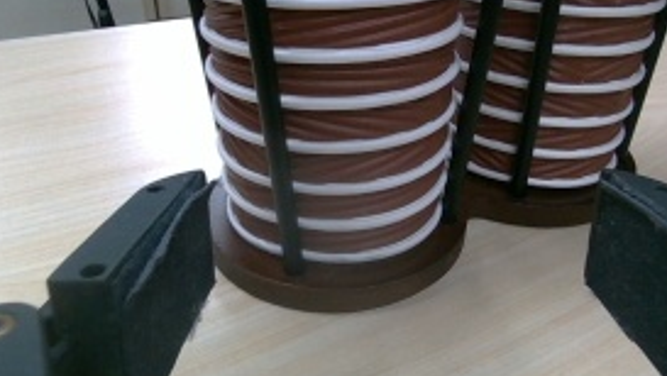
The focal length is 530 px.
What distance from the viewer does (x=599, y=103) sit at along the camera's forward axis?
0.204m

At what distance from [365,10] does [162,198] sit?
8.0 centimetres

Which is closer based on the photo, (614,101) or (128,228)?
(128,228)

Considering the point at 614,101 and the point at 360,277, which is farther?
the point at 614,101

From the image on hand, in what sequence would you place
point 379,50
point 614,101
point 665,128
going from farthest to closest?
point 665,128 → point 614,101 → point 379,50

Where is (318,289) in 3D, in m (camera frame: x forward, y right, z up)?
(0.178, -0.005, -0.034)

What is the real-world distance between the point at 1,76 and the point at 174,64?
116 millimetres

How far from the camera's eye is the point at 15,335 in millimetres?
62

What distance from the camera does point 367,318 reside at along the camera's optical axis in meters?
0.181

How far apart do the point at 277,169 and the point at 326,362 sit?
6.1 centimetres

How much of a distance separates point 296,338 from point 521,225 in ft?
0.358

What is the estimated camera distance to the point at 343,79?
0.149m

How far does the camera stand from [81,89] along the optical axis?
0.354 m

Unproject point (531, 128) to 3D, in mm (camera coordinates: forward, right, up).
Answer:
(204, 77, 23)

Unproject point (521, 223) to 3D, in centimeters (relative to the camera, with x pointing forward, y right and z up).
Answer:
(22.3, 8.0, -1.5)

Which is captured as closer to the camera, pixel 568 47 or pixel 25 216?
pixel 568 47

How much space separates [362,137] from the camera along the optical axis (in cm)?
15.9

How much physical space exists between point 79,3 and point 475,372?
5.097 ft

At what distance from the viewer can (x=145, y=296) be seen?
0.240 ft

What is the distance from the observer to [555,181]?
0.219 m

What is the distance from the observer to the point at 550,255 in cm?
20.8

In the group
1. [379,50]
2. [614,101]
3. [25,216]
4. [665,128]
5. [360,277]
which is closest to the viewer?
[379,50]

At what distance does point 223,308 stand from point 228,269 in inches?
0.61
